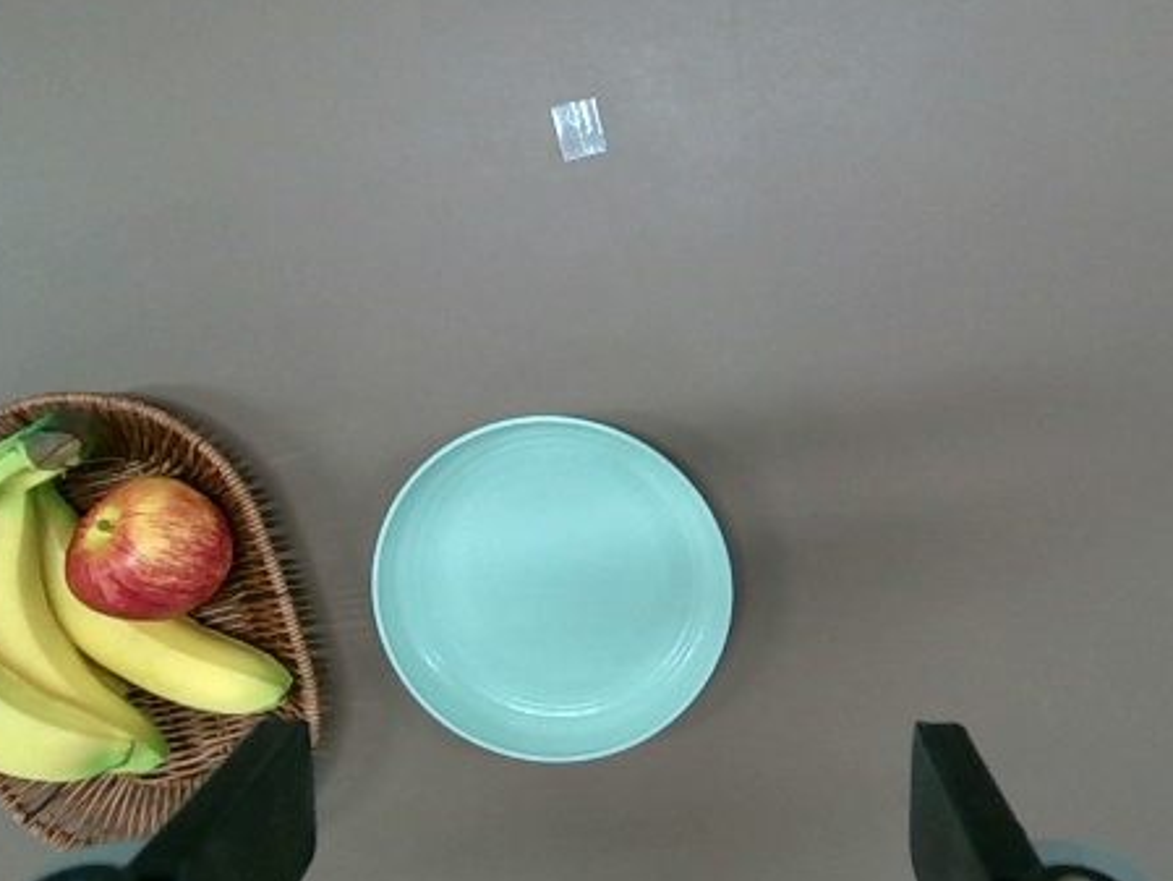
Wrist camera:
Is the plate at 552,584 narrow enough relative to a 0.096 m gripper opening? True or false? false
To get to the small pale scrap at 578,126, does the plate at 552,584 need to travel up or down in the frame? up
